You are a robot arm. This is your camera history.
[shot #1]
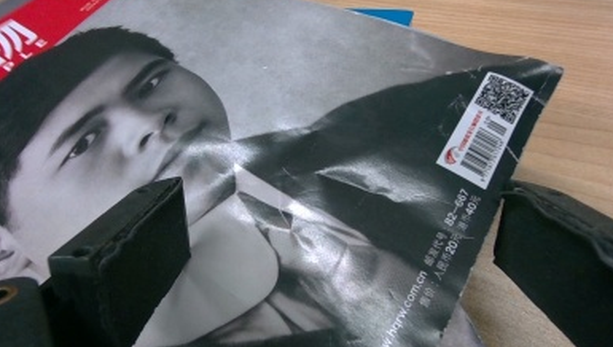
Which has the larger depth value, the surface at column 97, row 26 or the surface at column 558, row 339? surface at column 97, row 26
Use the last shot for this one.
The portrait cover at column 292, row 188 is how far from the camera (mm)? 103
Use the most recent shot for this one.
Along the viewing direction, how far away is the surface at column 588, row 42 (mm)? 163
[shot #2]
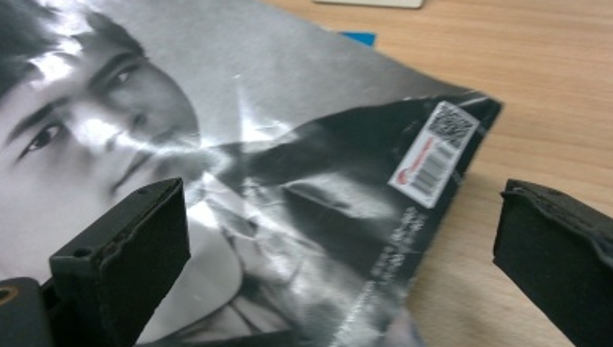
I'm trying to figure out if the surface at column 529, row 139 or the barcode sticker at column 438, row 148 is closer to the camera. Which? barcode sticker at column 438, row 148
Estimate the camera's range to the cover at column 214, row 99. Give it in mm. 136
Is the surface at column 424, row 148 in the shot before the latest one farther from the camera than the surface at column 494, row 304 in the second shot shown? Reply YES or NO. NO
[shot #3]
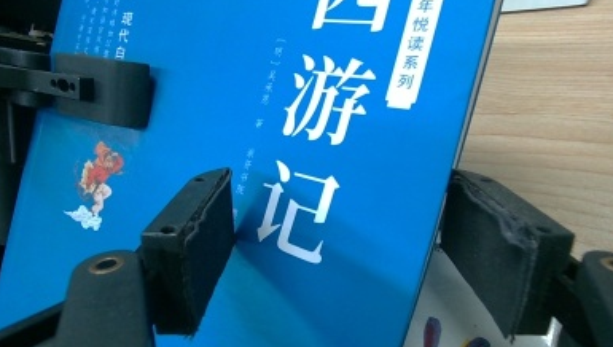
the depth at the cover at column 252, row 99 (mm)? 91
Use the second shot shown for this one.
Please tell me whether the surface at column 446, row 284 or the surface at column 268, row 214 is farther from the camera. surface at column 446, row 284
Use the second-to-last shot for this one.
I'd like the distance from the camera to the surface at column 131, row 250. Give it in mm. 65
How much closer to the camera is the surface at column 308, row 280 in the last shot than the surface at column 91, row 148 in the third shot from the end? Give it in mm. 36
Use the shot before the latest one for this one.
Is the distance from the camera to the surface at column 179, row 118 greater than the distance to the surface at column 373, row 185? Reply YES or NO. YES
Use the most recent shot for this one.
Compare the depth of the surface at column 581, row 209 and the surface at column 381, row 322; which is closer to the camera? surface at column 381, row 322
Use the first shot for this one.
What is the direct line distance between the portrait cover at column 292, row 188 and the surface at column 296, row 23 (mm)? 75
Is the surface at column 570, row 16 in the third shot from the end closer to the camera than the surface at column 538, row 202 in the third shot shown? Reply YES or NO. NO
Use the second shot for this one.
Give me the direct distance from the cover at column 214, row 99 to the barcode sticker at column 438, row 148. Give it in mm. 86
